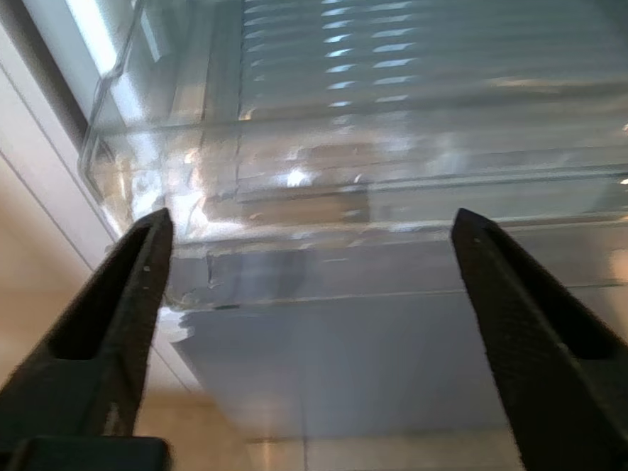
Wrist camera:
the spot at pixel x=202, y=282 range from camera: 42.3 centimeters
the spot at pixel x=320, y=281 or the spot at pixel x=422, y=462 nearer camera: the spot at pixel x=320, y=281
the spot at pixel x=549, y=122 depth estimate: 39.8 centimeters
camera range to the spot at pixel x=445, y=115: 38.5 centimeters
measured distance the spot at pixel x=547, y=140 to the spot at pixel x=320, y=281: 22.9 centimeters
